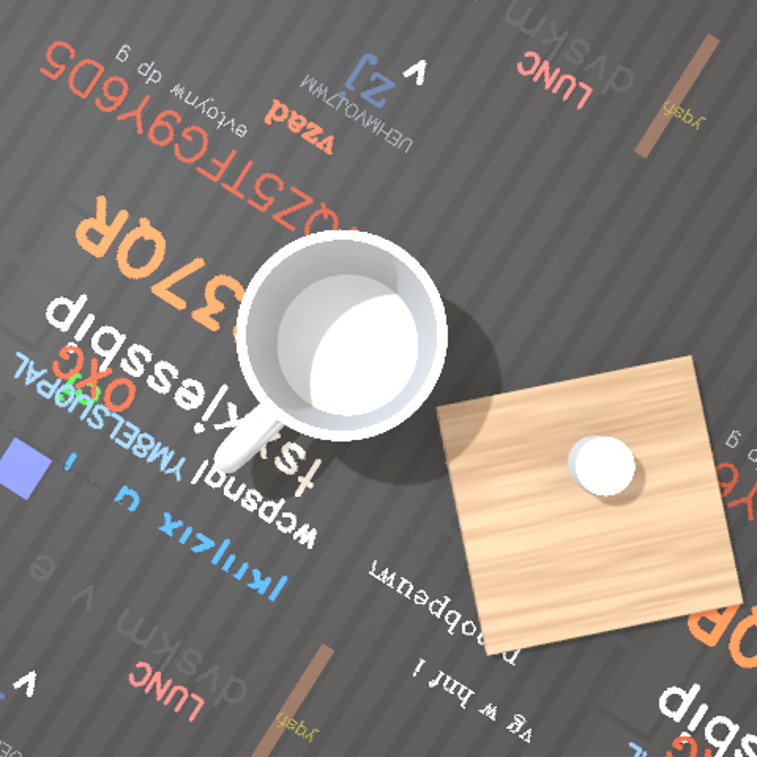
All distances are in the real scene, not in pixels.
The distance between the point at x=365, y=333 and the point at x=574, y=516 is 11.2 centimetres.
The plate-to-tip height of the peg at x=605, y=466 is 1.9 centimetres.
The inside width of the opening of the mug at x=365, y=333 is 6.7 centimetres.
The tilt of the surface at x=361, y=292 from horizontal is 0 deg.
